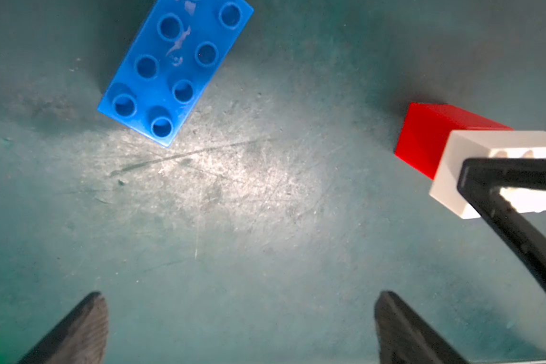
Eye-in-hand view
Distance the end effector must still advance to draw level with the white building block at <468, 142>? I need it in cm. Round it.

6 centimeters.

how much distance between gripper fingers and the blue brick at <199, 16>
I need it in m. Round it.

0.10 meters.

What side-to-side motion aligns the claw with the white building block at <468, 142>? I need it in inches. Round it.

Right: 4 inches.

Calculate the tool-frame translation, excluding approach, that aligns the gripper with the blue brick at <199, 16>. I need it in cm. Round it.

Left: 2 centimeters, up: 7 centimeters.

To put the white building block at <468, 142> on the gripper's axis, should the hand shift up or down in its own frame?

Up.

